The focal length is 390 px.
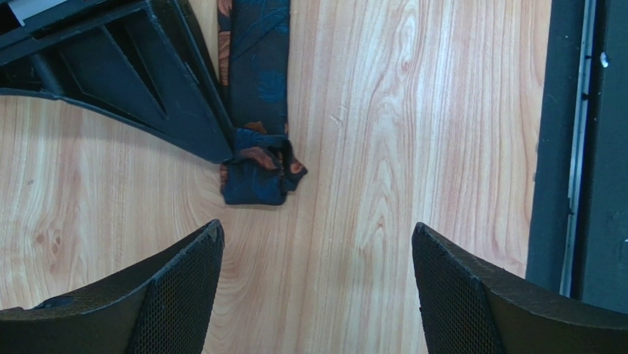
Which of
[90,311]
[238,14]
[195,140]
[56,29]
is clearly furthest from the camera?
[238,14]

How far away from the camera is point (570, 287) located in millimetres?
205

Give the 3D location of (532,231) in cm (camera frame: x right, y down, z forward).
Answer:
(11.8, 2.9, 20.7)

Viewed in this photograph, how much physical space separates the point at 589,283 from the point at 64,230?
0.973 ft

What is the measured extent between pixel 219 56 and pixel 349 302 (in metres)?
0.16

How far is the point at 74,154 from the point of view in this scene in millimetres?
230

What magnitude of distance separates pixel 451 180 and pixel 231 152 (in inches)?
4.65

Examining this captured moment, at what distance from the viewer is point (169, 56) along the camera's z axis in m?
0.18

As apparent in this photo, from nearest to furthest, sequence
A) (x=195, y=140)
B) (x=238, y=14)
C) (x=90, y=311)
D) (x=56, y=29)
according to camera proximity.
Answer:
(x=90, y=311)
(x=56, y=29)
(x=195, y=140)
(x=238, y=14)

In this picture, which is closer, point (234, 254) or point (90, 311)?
point (90, 311)

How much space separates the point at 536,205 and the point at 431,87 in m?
0.09

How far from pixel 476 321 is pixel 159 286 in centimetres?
7.4

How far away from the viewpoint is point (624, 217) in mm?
199

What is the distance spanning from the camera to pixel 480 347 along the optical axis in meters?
0.09

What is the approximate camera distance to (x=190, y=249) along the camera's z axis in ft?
0.37

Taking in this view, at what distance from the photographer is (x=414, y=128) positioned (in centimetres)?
21.2

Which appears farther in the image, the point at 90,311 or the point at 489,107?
the point at 489,107

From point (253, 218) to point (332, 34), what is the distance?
111mm

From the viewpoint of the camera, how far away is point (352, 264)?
0.707 ft

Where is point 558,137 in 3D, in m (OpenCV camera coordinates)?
(0.131, -0.021, 0.206)

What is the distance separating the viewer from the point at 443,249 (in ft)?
0.38

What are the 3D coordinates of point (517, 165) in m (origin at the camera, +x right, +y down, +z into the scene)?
(0.110, -0.006, 0.207)

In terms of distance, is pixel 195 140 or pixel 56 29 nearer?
pixel 56 29
